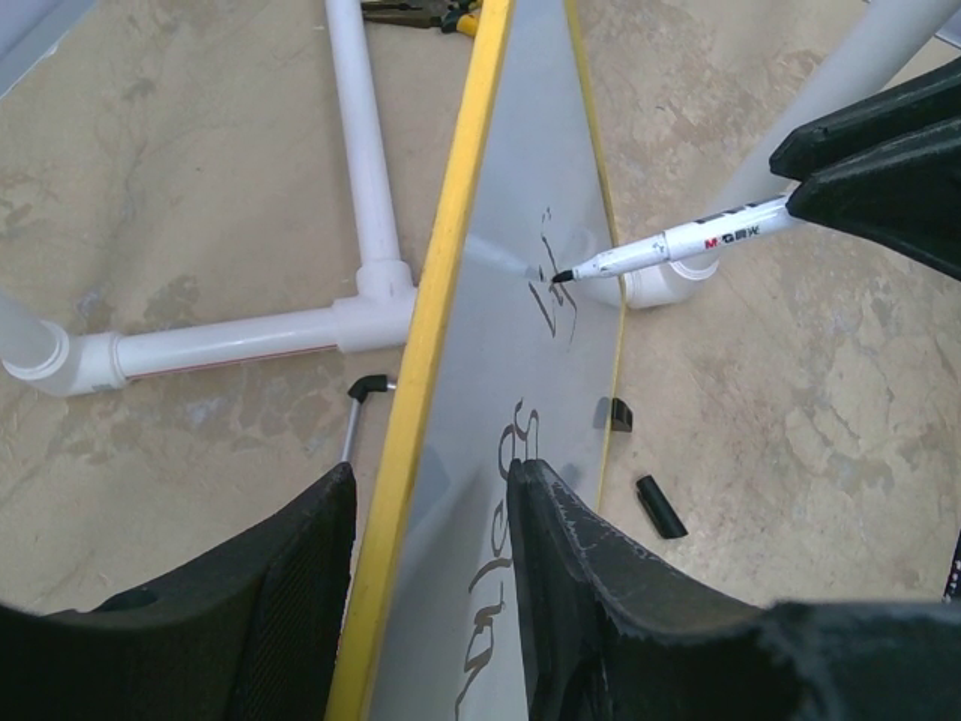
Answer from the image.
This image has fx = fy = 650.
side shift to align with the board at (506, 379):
right: 1.5 cm
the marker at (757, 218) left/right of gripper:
right
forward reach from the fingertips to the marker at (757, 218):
6.8 cm
